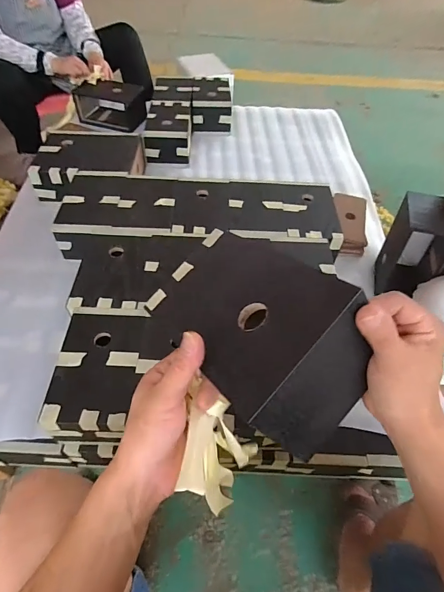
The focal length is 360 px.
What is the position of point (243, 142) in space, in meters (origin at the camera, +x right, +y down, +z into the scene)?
(0.081, -0.574, 1.327)

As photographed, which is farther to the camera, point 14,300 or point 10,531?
point 14,300

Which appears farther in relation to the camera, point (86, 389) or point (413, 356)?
point (86, 389)

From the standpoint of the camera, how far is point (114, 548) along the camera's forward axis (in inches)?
10.87

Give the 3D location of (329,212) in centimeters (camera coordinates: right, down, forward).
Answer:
(27.0, -20.9, 89.5)

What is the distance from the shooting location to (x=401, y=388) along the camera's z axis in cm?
29.1

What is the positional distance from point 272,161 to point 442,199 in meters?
0.64

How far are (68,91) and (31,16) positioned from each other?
0.862ft

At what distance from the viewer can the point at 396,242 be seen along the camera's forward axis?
2.641ft

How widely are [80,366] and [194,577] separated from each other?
51.1 cm

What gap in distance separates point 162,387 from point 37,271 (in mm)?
706

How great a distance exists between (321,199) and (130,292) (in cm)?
55.1

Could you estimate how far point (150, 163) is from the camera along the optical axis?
3.866 feet

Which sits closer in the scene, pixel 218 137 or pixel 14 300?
pixel 14 300

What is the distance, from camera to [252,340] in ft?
2.40

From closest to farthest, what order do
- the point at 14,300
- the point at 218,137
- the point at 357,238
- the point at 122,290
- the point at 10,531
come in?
the point at 10,531
the point at 122,290
the point at 14,300
the point at 357,238
the point at 218,137

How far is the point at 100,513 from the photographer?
10.85 inches

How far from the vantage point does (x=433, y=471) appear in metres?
0.30

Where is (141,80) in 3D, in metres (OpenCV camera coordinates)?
(-0.362, -0.973, 1.608)

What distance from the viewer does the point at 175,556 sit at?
73.6cm

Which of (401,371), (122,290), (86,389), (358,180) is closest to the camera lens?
(401,371)

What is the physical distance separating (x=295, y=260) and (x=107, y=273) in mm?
405

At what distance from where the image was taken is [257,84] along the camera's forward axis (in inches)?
89.81
